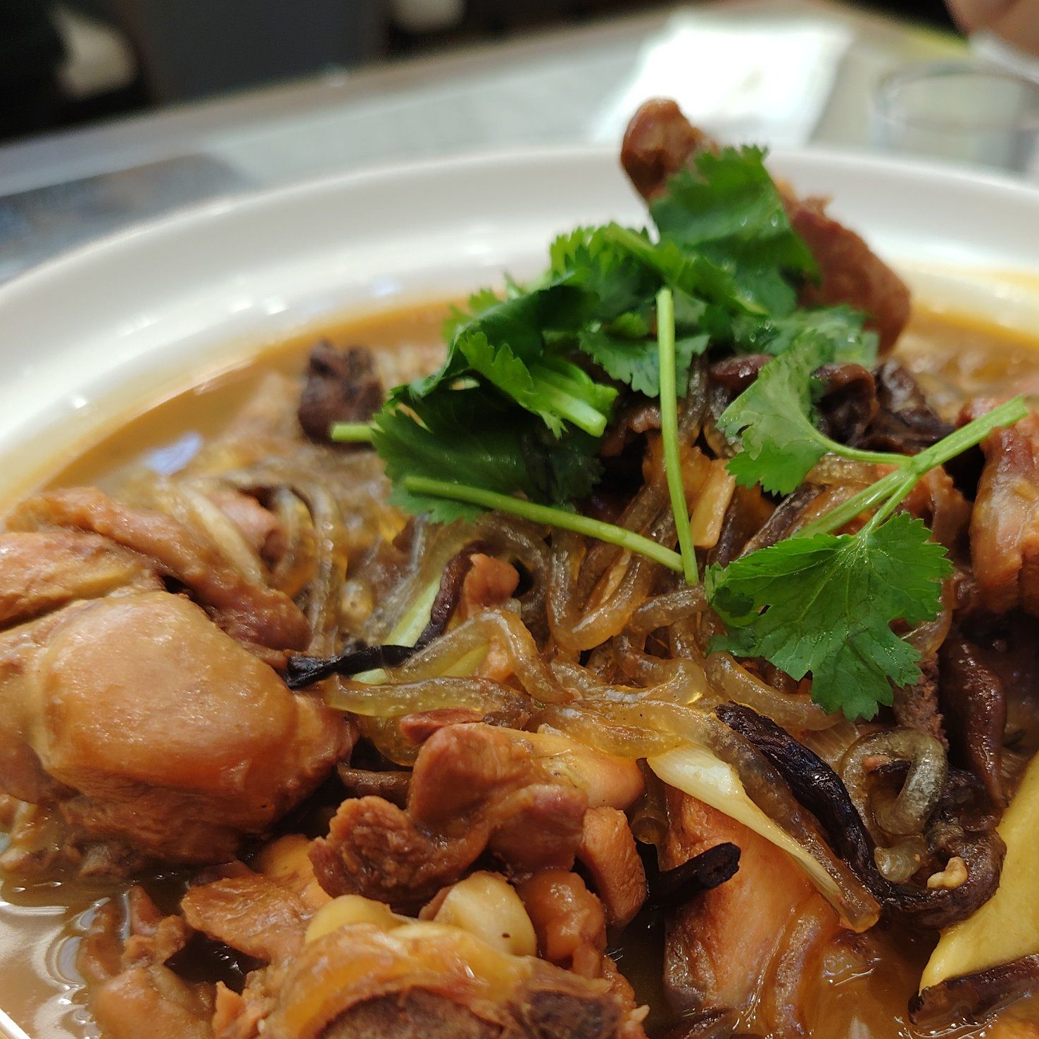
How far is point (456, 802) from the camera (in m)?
0.164
